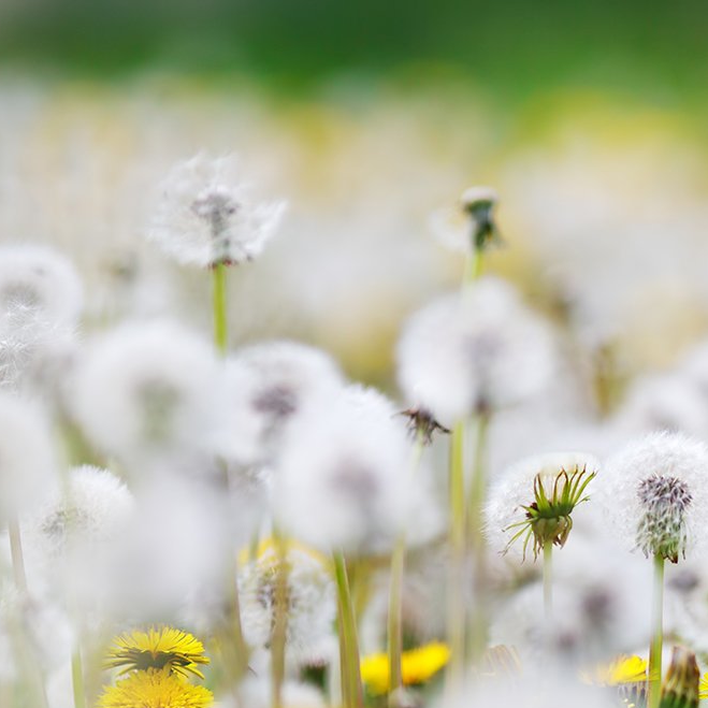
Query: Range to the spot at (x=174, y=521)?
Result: ~60.1 centimeters
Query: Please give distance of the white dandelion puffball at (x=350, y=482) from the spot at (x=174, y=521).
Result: ~4.8 centimeters
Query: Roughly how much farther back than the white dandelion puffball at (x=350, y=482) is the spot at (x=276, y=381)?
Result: ~9.4 centimeters
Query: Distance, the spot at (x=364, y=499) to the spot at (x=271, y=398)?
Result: ~10.5 centimeters
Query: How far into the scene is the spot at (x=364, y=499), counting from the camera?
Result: ~61.7 centimeters
